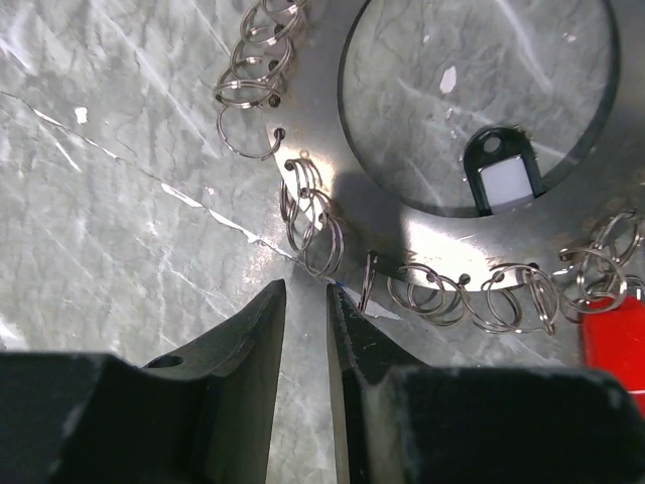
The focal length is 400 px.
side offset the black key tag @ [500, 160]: 0.07 metres right
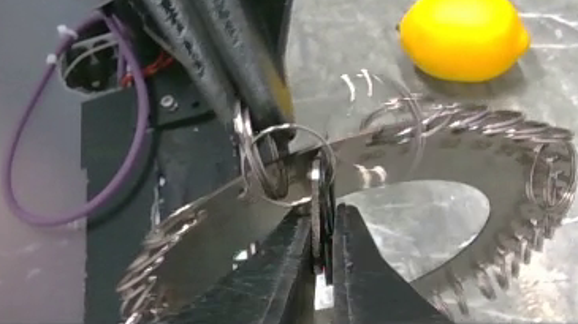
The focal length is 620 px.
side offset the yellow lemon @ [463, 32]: 0.08 metres right
